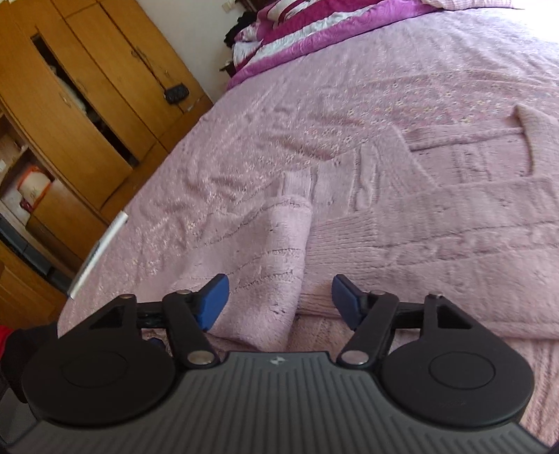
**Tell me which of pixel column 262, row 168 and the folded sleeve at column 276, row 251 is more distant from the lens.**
pixel column 262, row 168

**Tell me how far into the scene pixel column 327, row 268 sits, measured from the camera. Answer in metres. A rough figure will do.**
0.18 m

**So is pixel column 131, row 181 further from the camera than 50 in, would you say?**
yes

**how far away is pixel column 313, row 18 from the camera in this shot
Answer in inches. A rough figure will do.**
44 in

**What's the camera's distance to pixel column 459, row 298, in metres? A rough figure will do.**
0.11 m

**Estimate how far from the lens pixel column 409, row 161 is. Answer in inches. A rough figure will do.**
8 in

